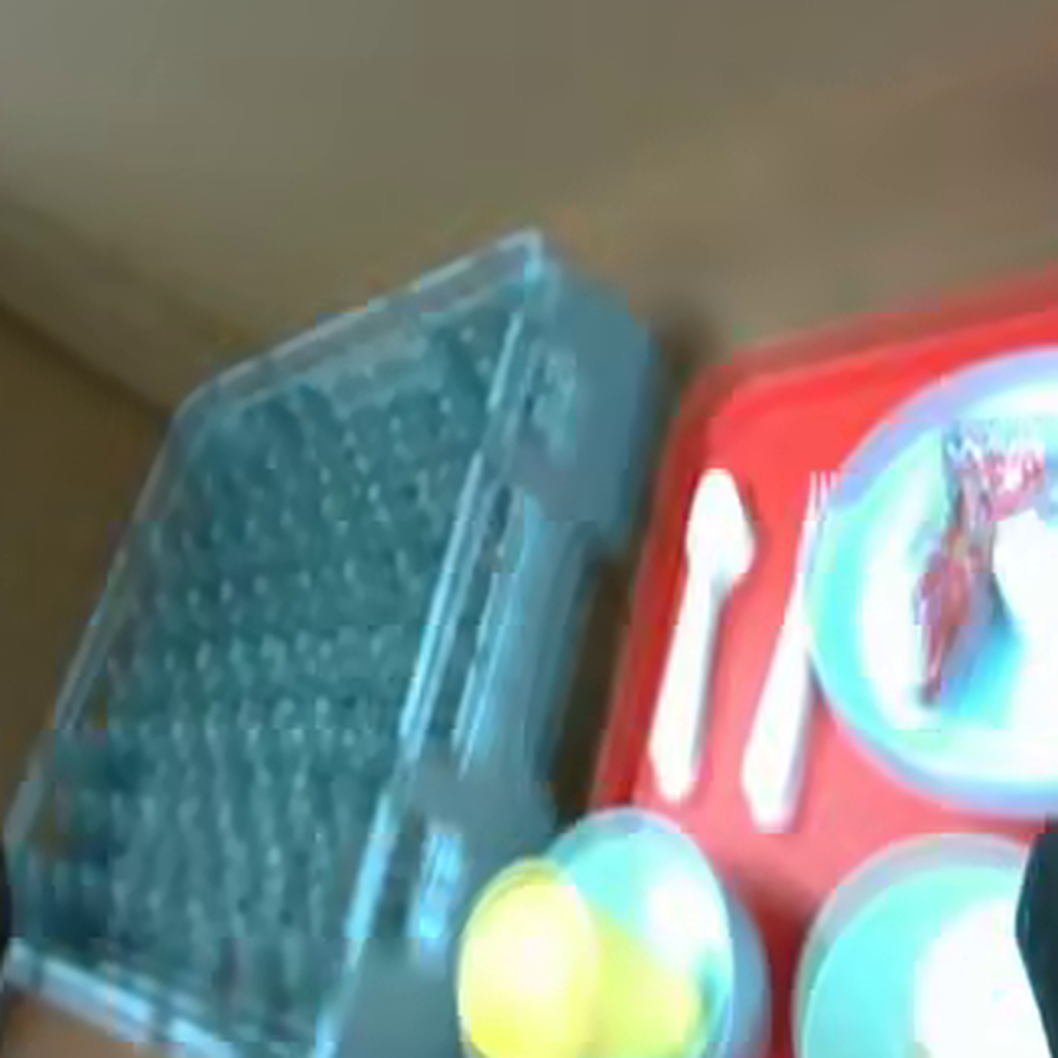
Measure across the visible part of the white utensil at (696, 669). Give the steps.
Real size ≈ 17.3 cm
Opposite edges: (673, 800), (732, 476)
Size in the image = √((732 − 673)² + (800 − 476)²) = 329 px
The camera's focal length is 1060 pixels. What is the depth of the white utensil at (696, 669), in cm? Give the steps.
Depth = focal length × real size ÷ size in the image = 1060 × 17.3 ÷ 329 = 55.7 cm
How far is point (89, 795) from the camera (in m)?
0.847
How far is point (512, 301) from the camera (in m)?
0.681
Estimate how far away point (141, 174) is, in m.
0.907
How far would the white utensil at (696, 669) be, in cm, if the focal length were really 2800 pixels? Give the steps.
Depth = focal length × real size ÷ size in the image = 2800 × 17.3 ÷ 329 = 147.2 cm
